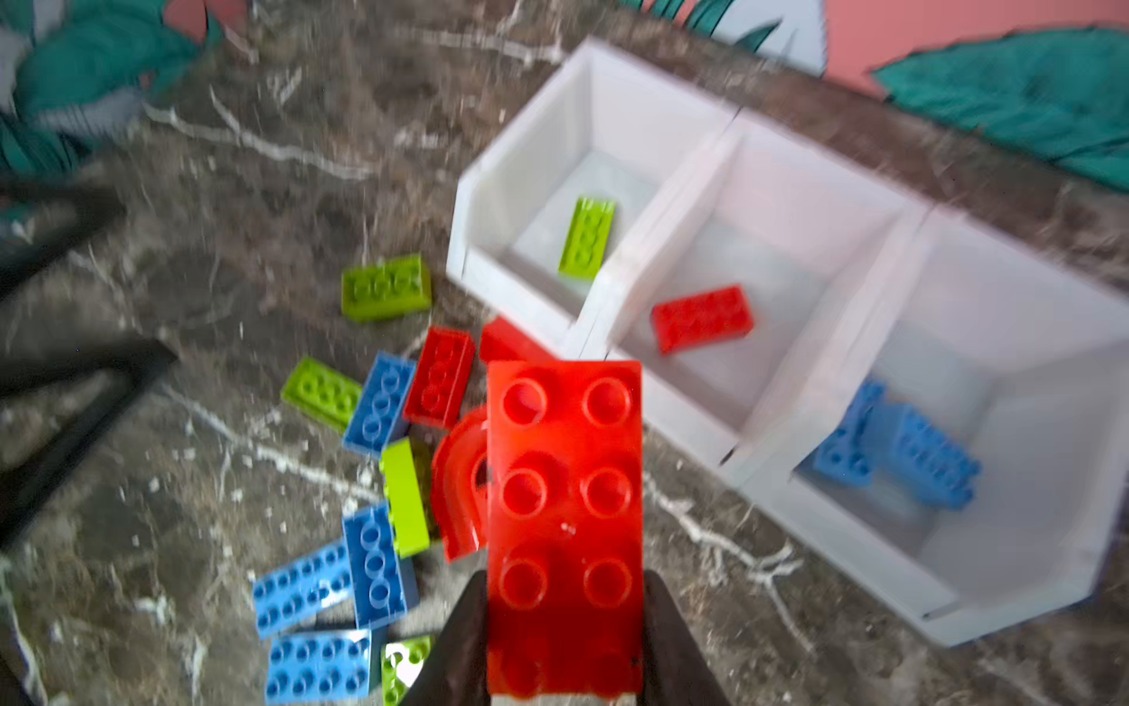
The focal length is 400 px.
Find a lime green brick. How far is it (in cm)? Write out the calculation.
Location: (582, 258)
Opposite edges: (577, 277), (598, 200)
Size in the image = sqrt((598 - 577)^2 + (277 - 200)^2) = 80 px
True size: about 6.4 cm
Depth = focal length * true size / size in the image = 400 * 6.4 / 80 = 32.0 cm
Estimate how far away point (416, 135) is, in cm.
37.6
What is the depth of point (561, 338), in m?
0.263
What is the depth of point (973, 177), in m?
0.313
